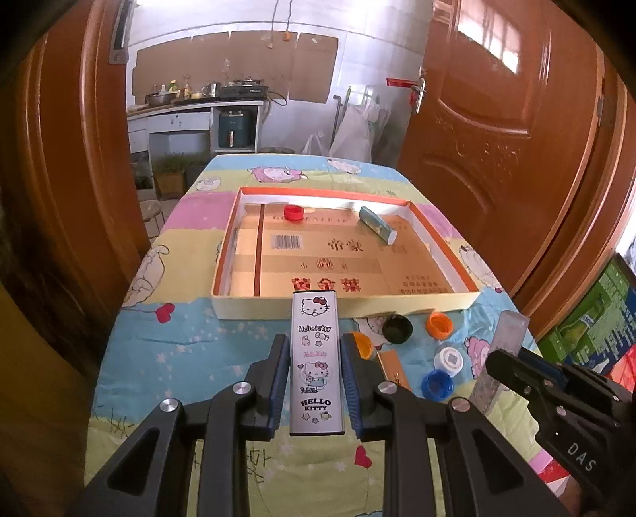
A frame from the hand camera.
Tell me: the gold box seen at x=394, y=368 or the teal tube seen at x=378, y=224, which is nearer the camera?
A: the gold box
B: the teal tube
A
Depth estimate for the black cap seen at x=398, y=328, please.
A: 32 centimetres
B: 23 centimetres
B
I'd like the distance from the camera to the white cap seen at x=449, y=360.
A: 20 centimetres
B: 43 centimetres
A
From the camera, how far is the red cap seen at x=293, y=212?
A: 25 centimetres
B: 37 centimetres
B
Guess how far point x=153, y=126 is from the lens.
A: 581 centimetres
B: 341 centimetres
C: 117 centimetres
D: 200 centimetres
C
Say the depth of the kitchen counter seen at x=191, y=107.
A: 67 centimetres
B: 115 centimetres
B
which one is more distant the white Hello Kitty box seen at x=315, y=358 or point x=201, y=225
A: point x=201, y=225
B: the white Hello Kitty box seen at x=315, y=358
A
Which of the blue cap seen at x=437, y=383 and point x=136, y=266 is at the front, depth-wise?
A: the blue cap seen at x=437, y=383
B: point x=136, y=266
A
